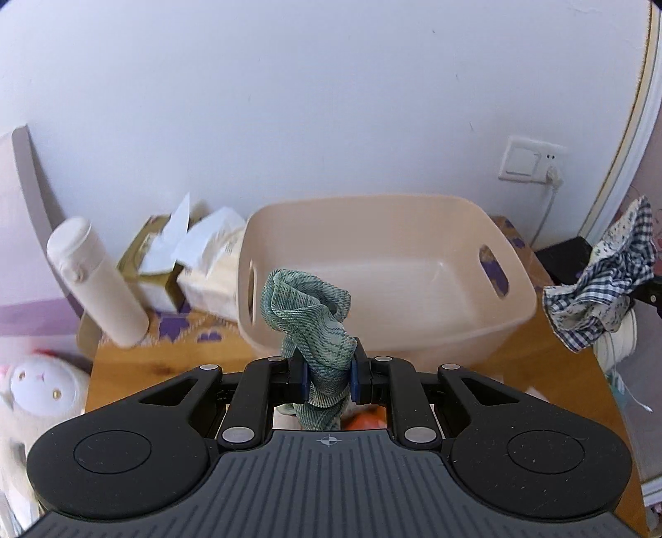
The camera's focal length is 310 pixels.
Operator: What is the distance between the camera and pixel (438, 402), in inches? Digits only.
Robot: 3.5
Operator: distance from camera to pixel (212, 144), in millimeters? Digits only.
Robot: 382
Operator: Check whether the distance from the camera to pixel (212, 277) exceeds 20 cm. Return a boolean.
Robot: true
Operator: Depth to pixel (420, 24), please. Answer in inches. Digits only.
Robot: 13.2
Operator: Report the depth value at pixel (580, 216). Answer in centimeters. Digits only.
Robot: 62.4
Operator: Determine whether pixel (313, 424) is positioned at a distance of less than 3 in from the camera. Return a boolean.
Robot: false
